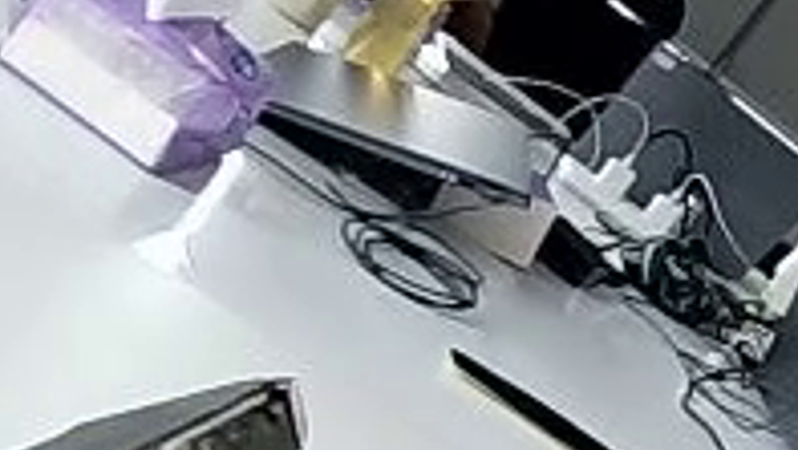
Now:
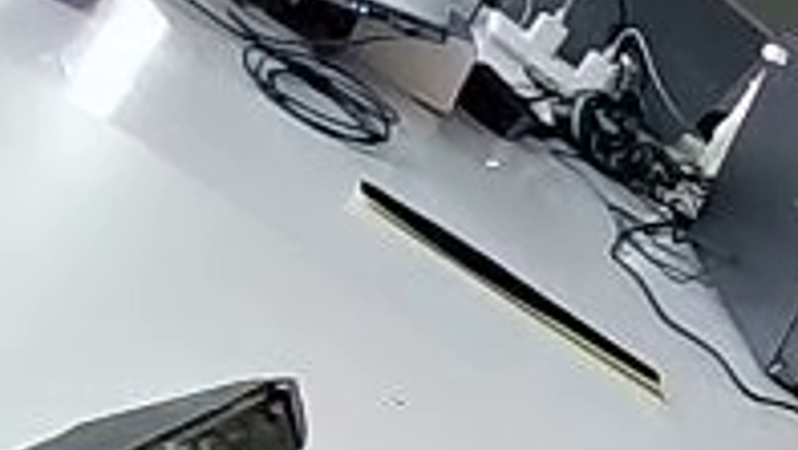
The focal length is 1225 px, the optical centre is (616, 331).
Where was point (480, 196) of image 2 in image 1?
[558, 354]
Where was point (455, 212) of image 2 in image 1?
[536, 374]
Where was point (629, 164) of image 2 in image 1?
[697, 308]
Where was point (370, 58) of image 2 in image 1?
[459, 224]
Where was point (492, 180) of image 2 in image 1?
[568, 334]
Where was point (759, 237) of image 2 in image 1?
out of view
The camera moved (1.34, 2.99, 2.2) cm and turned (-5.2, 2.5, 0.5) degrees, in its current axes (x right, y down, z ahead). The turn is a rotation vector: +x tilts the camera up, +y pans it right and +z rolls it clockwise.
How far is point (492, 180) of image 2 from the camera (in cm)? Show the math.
Same point in image 1: (568, 334)
Lens distortion: small
Corrected for the turn = (568, 334) rotated by (5.2, -2.5, -0.5) degrees = (514, 223)
Parallax in y = 223 - 180 = 43 px
Pixels from centre = 223 - 331 = -108 px
Depth = (focal length × move down - pixels from centre × move ahead) / parallax = (1225 × 2.99 - (-108) × 2.2) / 43 = (3662.75 - (-237.6)) / 43 = 3900.35 / 43 = 90.7 cm
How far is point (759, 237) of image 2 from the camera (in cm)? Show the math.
Same point in image 1: out of view, so can't triangulate
Estimated depth ≈ 107.1 cm
